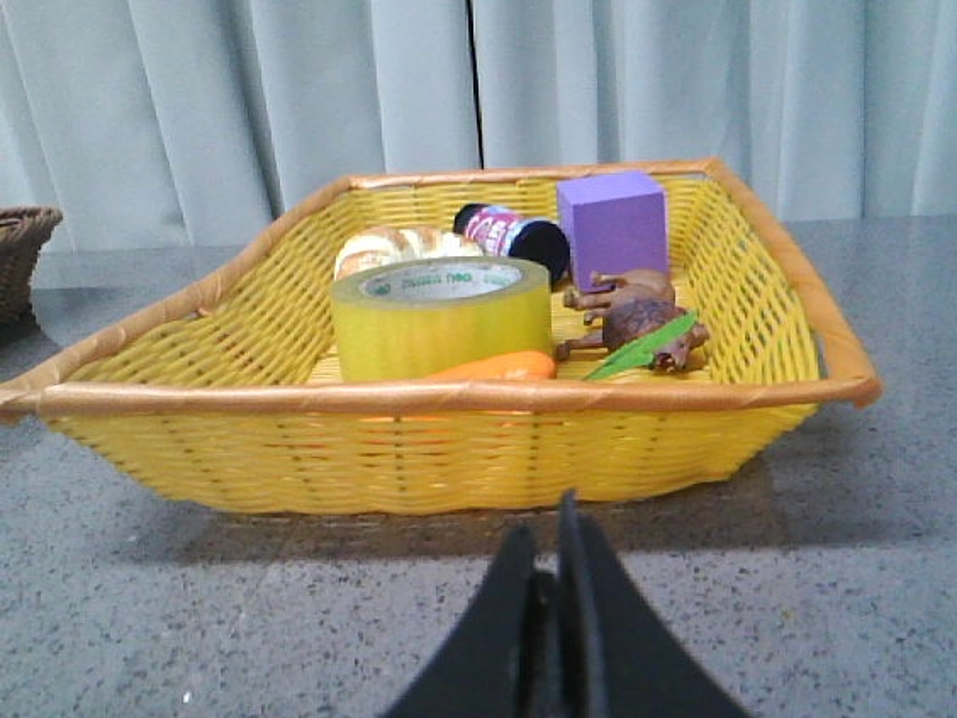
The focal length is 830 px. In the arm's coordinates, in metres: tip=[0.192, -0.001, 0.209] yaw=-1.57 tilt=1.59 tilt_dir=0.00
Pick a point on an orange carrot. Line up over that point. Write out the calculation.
Orange carrot: pixel (526, 365)
Spot straight below the gripper: below the picture
Gap right in the picture ≈ -0.014 m
Gap up in the picture ≈ 0.205 m
Picture right, in the arm's axes = (cos(yaw), sin(yaw)) = (cos(-1.57), sin(-1.57)) = (0.001, -1.000)
Picture up, in the arm's axes = (-sin(yaw), cos(yaw)) = (1.000, 0.001)
Move = gap right × picture right + gap up × picture up = -0.014 × (0.001, -1.000) + 0.205 × (1.000, 0.001) = (0.205, 0.014) m
Target = tip + move = (0.192, -0.001) + (0.205, 0.014) = (0.397, 0.013) m
Length of the move = √(0.205² + 0.014²) = 0.205 m
Already lined up (within 0.02 m)? 0.205 ≥ 0.02, so no
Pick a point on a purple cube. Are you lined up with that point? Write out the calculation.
Purple cube: pixel (613, 216)
Spot straight below the gripper: below the picture
Gap right in the picture ≈ 0.036 m
Gap up in the picture ≈ 0.421 m
Picture right, in the arm's axes = (cos(yaw), sin(yaw)) = (cos(-1.57), sin(-1.57)) = (0.001, -1.000)
Picture up, in the arm's axes = (-sin(yaw), cos(yaw)) = (1.000, 0.001)
Move = gap right × picture right + gap up × picture up = 0.036 × (0.001, -1.000) + 0.421 × (1.000, 0.001) = (0.421, -0.036) m
Target = tip + move = (0.192, -0.001) + (0.421, -0.036) = (0.613, -0.037) m
Length of the move = √(0.421² + (-0.036)²) = 0.423 m
Lined up (within 0.02 m)? 0.423 ≥ 0.02, so no
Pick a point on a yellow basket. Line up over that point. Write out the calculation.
Yellow basket: pixel (212, 394)
Spot straight below the gripper: below the picture
Gap right in the picture ≈ -0.116 m
Gap up in the picture ≈ 0.158 m
Picture right, in the arm's axes = (cos(yaw), sin(yaw)) = (cos(-1.57), sin(-1.57)) = (0.001, -1.000)
Picture up, in the arm's axes = (-sin(yaw), cos(yaw)) = (1.000, 0.001)
Move = gap right × picture right + gap up × picture up = -0.116 × (0.001, -1.000) + 0.158 × (1.000, 0.001) = (0.158, 0.116) m
Target = tip + move = (0.192, -0.001) + (0.158, 0.116) = (0.350, 0.115) m
Length of the move = √(0.158² + 0.116²) = 0.196 m
Already lined up (within 0.02 m)? 0.196 ≥ 0.02, so no
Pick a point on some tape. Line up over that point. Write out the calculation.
Tape: pixel (409, 319)
Spot straight below the gripper: below the picture
Gap right in the picture ≈ -0.067 m
Gap up in the picture ≈ 0.257 m
Picture right, in the arm's axes = (cos(yaw), sin(yaw)) = (cos(-1.57), sin(-1.57)) = (0.001, -1.000)
Picture up, in the arm's axes = (-sin(yaw), cos(yaw)) = (1.000, 0.001)
Move = gap right × picture right + gap up × picture up = -0.067 × (0.001, -1.000) + 0.257 × (1.000, 0.001) = (0.257, 0.067) m
Target = tip + move = (0.192, -0.001) + (0.257, 0.067) = (0.449, 0.066) m
Length of the move = √(0.257² + 0.067²) = 0.266 m
Already lined up (within 0.02 m)? 0.266 ≥ 0.02, so no
